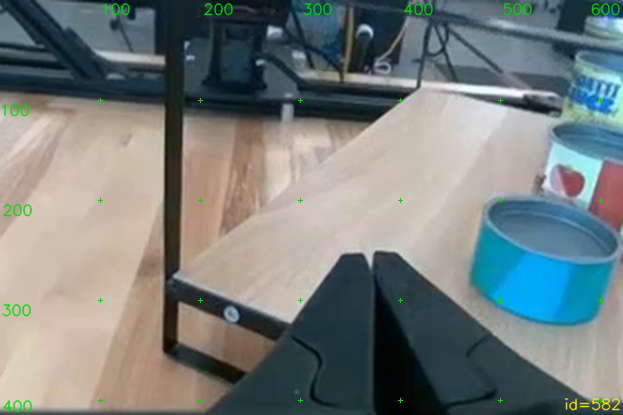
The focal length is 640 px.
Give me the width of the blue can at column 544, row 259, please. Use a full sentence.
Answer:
For the blue can at column 544, row 259, the width is 6.0 centimeters.
